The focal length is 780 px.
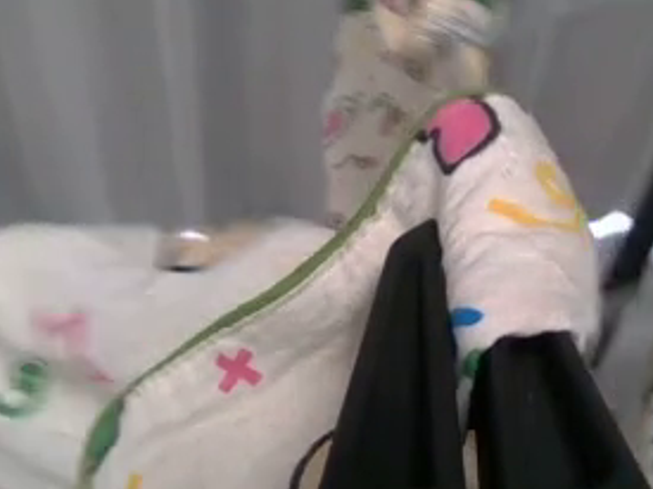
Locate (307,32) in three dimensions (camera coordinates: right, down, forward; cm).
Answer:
(-3.0, -36.0, 132.9)

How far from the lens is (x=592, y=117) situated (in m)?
1.520

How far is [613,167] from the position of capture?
1.629 m

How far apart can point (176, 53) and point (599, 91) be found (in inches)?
31.36

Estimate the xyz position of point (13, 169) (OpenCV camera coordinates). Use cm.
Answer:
(-56.5, -13.4, 144.3)

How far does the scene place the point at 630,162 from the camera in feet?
5.349

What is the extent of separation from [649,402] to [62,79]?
1049 mm

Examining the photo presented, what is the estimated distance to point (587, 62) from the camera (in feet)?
4.663

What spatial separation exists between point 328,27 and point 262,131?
24.4cm

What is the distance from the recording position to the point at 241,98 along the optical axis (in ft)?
4.609

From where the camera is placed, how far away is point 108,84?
1.353 meters

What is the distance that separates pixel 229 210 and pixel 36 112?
40.5cm

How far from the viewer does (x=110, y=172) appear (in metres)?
1.487

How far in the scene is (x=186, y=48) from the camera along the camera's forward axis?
1322mm

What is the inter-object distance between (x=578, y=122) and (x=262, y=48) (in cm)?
64.6

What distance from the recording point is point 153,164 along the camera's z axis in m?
1.491

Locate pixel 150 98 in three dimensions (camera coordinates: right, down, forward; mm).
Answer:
(-305, -254, 1384)
